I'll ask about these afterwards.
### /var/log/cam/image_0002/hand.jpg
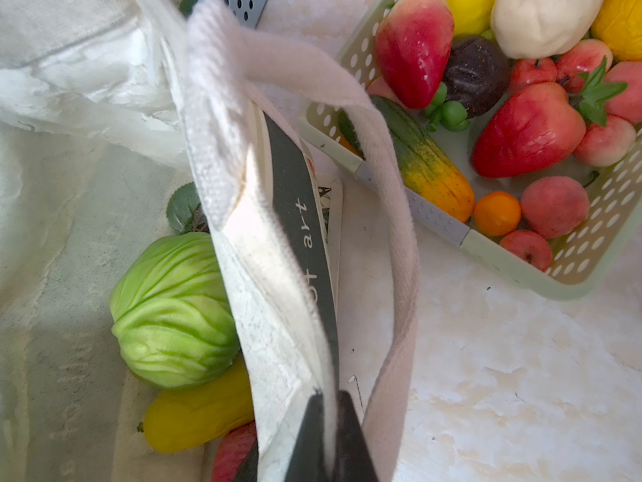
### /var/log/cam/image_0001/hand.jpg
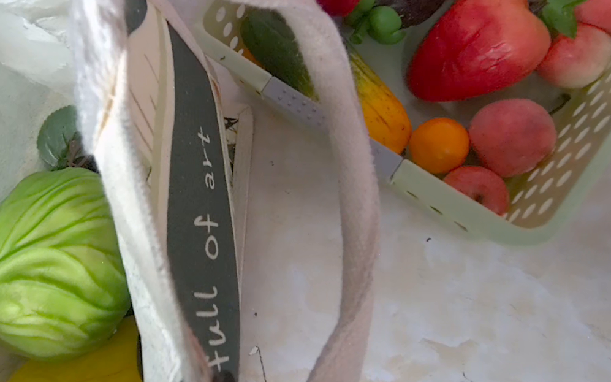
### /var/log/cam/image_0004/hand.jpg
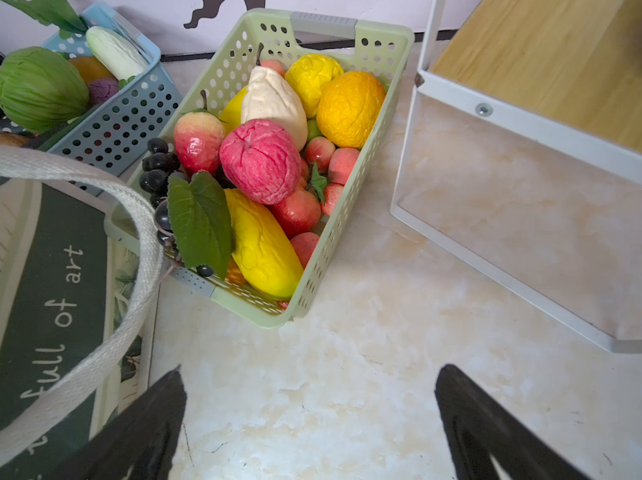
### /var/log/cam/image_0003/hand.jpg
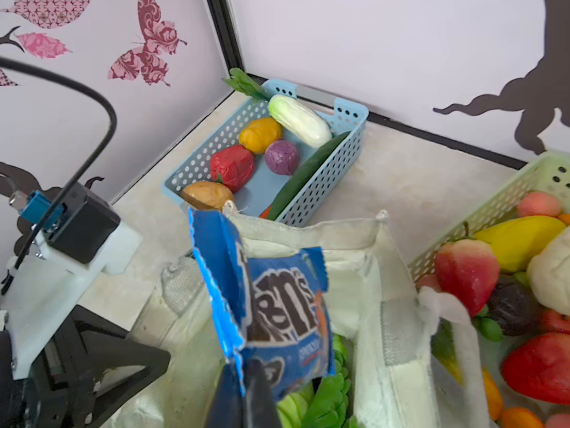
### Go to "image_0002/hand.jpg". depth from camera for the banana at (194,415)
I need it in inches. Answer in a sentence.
The camera's distance to the banana at (194,415) comes out to 9.0 in.

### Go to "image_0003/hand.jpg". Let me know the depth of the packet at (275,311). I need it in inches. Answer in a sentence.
From the lens, the packet at (275,311) is about 4.3 in away.

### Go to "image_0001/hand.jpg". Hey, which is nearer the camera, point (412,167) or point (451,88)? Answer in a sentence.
Between point (451,88) and point (412,167), the nearer to the camera turns out to be point (412,167).

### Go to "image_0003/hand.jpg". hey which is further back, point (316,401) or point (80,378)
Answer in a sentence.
Measured from the camera, the farther of point (316,401) and point (80,378) is point (316,401).

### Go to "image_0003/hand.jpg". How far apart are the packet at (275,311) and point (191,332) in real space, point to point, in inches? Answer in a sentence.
In the real scene, the packet at (275,311) and point (191,332) are separated by 8.2 in, point to point.

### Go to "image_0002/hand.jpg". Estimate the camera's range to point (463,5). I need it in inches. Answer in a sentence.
By my estimate, point (463,5) is 9.7 in from the camera.

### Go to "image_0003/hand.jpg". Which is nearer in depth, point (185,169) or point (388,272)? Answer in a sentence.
Of point (185,169) and point (388,272), nearest the camera position is point (388,272).

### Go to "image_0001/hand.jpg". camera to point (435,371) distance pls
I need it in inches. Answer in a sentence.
Along the camera's viewing axis, point (435,371) is 10.8 in out.

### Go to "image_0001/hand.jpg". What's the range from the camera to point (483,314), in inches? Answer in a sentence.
Looking through the camera, point (483,314) is about 11.0 in away.

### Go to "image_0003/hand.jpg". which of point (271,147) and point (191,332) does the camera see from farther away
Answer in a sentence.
Of point (271,147) and point (191,332), the more distant from the viewpoint is point (271,147).

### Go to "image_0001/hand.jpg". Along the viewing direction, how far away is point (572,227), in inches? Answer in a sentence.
The scene depth at point (572,227) is 11.2 in.

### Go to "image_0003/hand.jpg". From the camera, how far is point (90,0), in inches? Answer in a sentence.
Along the camera's viewing axis, point (90,0) is 20.6 in out.

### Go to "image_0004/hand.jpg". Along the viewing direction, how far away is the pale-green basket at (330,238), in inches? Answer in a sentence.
Along the camera's viewing axis, the pale-green basket at (330,238) is 9.1 in out.

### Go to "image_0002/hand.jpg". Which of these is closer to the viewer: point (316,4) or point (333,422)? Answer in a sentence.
Looking at point (316,4) and point (333,422), what sits nearer the lens is point (333,422).

